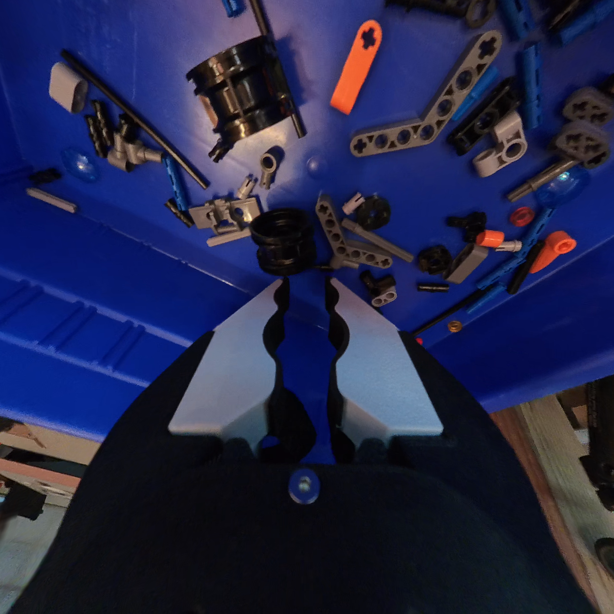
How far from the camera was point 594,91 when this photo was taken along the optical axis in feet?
0.273

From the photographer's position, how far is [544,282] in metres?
0.137

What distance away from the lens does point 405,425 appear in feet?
0.209

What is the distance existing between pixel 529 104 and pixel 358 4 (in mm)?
65

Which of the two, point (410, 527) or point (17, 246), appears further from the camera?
point (17, 246)

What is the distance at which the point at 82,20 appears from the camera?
3.61 inches

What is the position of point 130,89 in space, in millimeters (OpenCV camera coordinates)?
(-71, -88, 104)

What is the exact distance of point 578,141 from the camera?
9.0cm

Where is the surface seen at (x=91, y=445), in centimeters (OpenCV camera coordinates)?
(-62.2, 40.0, 74.4)

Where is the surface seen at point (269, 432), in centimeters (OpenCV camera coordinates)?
(-1.1, 3.6, 7.5)

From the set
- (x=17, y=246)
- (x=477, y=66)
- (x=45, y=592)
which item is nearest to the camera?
(x=45, y=592)

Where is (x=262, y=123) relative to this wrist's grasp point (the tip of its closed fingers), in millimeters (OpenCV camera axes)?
(-15, -46, -65)

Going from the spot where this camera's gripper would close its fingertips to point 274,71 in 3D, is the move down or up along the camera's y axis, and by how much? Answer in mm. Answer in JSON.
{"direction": "up", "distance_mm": 61}

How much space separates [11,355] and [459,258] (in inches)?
8.14

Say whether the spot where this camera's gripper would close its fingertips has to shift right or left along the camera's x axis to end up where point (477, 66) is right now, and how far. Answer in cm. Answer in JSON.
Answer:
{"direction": "right", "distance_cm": 5.5}

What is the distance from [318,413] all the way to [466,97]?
0.512 feet

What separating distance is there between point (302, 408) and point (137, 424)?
0.084 metres

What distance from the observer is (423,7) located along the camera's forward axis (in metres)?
0.077

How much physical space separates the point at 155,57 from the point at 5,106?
0.253 feet

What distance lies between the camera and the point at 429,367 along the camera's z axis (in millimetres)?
80

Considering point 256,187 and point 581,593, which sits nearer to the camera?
point 581,593

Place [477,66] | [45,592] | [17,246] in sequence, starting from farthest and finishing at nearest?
[17,246], [477,66], [45,592]

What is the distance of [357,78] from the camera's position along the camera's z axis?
0.087m

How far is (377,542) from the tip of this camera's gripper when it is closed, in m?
0.123

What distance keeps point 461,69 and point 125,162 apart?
13.8cm

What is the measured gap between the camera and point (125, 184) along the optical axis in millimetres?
133

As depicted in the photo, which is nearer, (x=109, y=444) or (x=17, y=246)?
(x=109, y=444)
